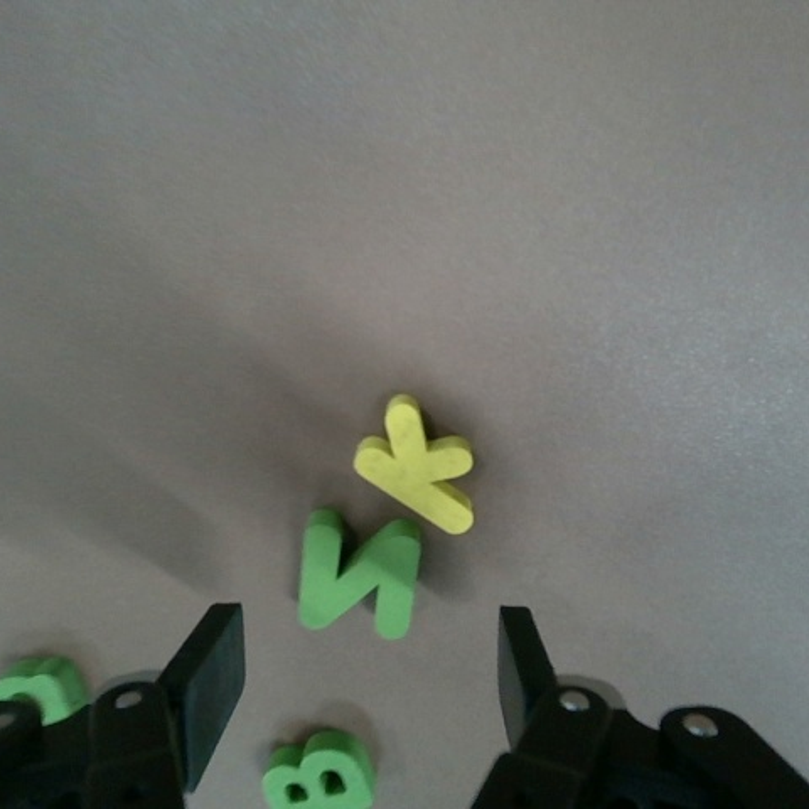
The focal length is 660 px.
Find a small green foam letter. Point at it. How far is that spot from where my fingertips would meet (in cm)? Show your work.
Where the fingertips would meet: at (368, 658), depth ≈ 16.4 cm
Small green foam letter: at (334, 582), depth ≈ 16.9 cm
Forward = object depth - fingertip depth = 16.9 - 16.4 = 0.5 cm
Right of the fingertips ≈ -0.9 cm
Down from the fingertips ≈ -1.8 cm
Total distance = √(forward² + right² + down²) = √(0.5² + (-0.9)² + (-1.8)²) = 2.1 cm
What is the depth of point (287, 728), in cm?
19.5
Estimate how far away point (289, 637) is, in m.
0.18
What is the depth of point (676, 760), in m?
0.10
